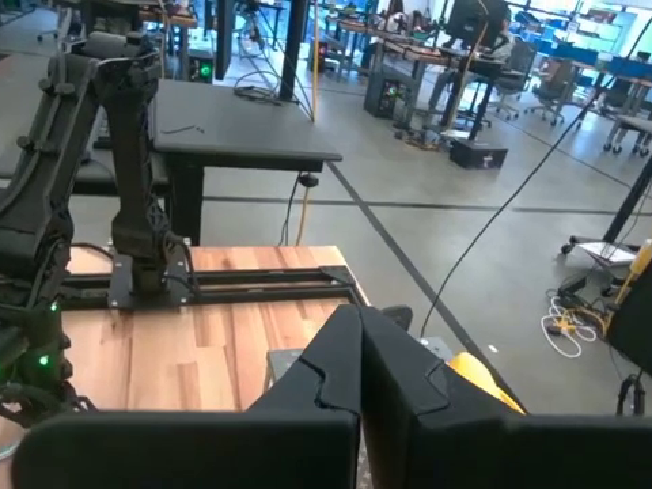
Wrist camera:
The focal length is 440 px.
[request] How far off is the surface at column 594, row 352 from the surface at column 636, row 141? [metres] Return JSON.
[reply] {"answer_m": 4.96}
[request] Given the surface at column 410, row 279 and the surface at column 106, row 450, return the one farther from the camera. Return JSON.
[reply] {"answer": "surface at column 410, row 279"}
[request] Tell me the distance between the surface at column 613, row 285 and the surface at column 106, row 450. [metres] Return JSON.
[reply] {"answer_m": 3.24}
